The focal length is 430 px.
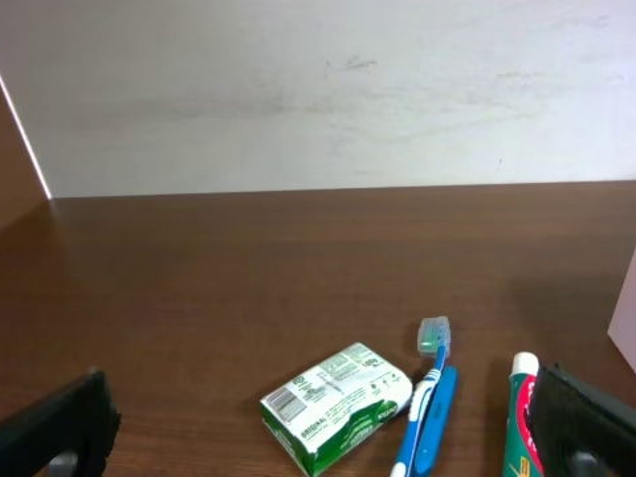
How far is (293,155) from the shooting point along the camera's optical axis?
624 mm

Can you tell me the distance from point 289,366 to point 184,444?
9.2cm

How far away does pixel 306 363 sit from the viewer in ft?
1.107

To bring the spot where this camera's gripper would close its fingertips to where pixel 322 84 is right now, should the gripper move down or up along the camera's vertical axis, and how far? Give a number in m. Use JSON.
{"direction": "up", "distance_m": 0.238}

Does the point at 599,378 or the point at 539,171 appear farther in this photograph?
the point at 539,171

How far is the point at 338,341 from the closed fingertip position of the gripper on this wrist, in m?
0.265

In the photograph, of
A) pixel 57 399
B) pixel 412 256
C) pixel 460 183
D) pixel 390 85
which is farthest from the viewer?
pixel 460 183

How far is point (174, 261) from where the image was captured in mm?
498

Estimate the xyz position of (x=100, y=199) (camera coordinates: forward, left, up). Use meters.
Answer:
(0.698, 0.351, 0.063)

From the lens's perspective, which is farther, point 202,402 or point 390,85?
point 390,85

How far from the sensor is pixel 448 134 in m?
0.576

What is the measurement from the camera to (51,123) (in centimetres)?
65.9

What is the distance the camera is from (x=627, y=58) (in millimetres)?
501

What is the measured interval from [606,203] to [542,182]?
9.0 cm

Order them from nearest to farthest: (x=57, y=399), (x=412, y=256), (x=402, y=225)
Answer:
(x=57, y=399), (x=412, y=256), (x=402, y=225)

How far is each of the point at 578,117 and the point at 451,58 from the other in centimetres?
18.1

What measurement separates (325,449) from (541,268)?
0.291 meters

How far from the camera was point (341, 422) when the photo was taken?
0.250m

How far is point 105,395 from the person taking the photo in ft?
0.304

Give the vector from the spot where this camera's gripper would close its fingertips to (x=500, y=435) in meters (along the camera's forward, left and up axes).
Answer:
(0.171, -0.114, -0.090)

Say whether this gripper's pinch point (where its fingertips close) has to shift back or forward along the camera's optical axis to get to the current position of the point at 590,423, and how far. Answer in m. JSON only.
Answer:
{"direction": "back", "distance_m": 0.022}

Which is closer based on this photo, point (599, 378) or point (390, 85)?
point (599, 378)

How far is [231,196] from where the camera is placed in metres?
0.650

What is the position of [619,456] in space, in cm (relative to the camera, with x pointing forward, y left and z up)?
(6.6, -4.8, -3.5)

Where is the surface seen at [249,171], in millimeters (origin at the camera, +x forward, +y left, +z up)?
(646, 101, 100)

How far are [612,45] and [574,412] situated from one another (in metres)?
0.578

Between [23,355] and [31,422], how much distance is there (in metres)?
0.381
